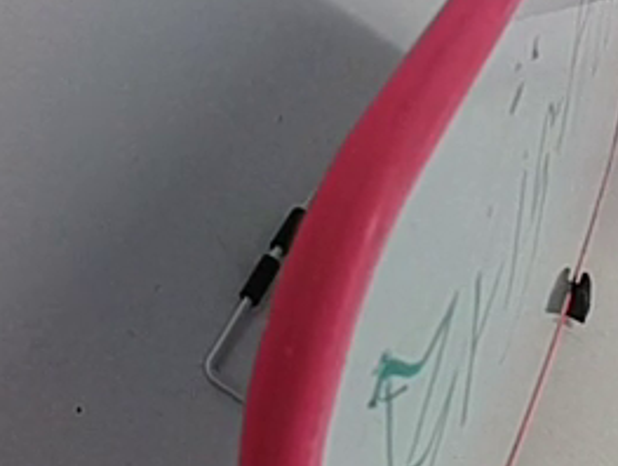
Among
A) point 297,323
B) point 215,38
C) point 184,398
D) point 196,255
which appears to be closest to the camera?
point 297,323

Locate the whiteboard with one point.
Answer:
(572, 71)

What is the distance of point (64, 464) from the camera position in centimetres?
32.0

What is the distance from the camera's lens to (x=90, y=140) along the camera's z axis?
0.421 m

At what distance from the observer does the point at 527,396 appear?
1.326 ft

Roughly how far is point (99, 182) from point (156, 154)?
0.125 ft

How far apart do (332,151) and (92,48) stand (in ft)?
0.517

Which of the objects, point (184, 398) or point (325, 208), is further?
point (184, 398)

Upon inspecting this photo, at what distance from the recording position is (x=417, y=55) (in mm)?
74

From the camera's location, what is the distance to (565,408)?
1.347ft

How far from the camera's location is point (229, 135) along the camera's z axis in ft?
1.486

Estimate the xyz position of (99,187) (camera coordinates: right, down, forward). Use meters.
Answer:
(-0.109, -0.023, 0.407)

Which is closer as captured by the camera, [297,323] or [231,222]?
[297,323]

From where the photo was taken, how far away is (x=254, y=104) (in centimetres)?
47.3

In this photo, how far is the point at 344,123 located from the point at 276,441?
0.433 m

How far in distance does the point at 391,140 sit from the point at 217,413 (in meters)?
0.307

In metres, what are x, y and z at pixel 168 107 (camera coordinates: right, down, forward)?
(-0.081, -0.072, 0.452)

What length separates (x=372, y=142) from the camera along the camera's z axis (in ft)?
0.218
